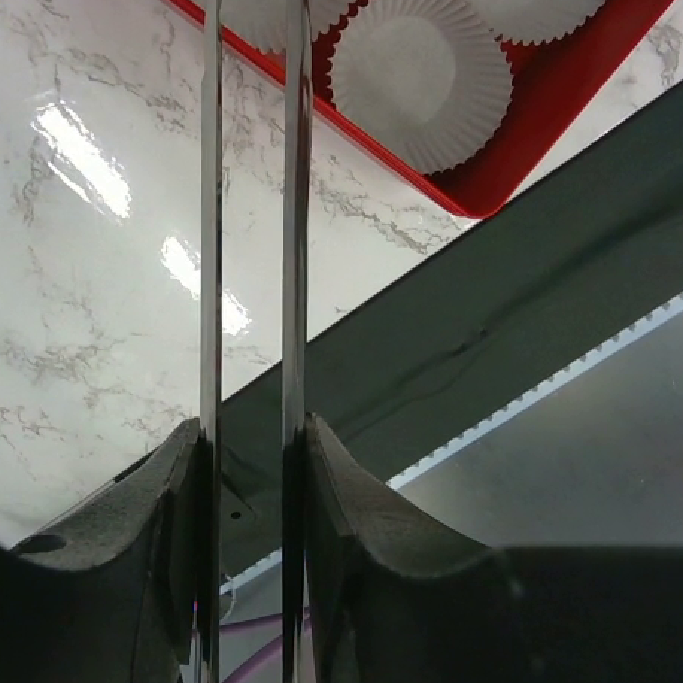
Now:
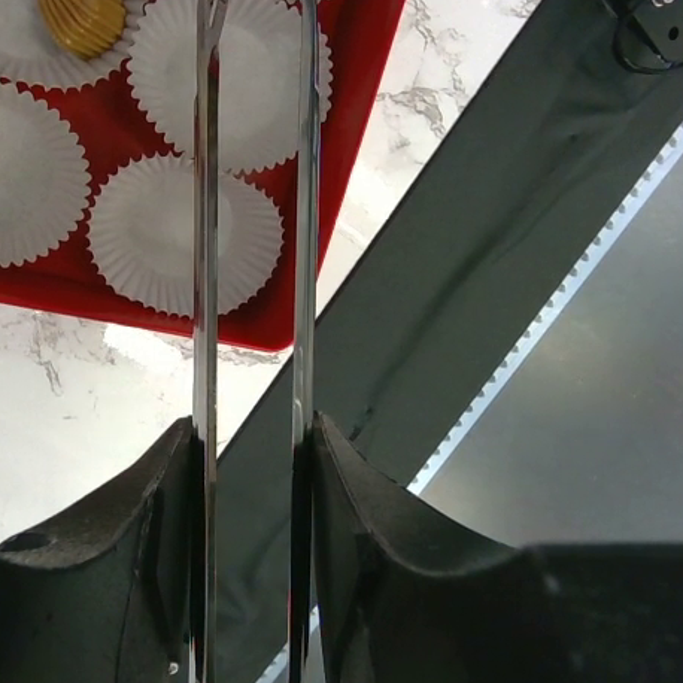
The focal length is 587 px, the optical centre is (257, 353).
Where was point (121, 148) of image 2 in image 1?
out of view
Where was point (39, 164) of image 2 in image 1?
out of view
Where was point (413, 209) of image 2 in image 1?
[608, 150]
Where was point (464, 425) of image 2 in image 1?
[556, 382]
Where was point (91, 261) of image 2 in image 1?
[327, 73]
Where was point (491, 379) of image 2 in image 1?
[598, 347]
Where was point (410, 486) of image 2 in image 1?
[483, 422]
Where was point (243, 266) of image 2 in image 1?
[455, 134]
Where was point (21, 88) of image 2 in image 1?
out of view
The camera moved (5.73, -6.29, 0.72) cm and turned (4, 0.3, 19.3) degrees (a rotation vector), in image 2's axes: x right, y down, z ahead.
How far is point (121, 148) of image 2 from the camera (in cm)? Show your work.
In image 1: out of view, so can't triangulate
Depth by eye: about 23.0 cm
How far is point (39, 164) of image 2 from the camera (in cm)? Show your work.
In image 1: out of view, so can't triangulate
Depth by eye: about 22.2 cm
